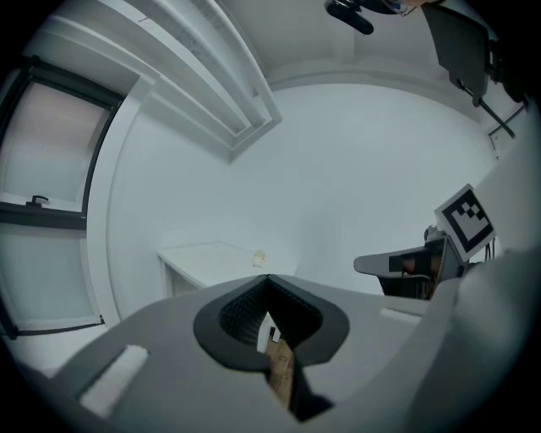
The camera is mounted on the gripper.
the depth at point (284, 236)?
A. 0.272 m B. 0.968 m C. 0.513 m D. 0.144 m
B. 0.968 m
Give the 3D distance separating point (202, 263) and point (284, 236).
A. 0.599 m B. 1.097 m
A. 0.599 m
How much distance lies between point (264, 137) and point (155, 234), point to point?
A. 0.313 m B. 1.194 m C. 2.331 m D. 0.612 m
B. 1.194 m
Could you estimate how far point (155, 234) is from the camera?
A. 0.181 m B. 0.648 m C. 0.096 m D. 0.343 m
B. 0.648 m
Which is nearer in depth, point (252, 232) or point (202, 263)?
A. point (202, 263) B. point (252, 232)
A. point (202, 263)
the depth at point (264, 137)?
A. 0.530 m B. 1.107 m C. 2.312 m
B. 1.107 m
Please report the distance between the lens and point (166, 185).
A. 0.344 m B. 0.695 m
B. 0.695 m
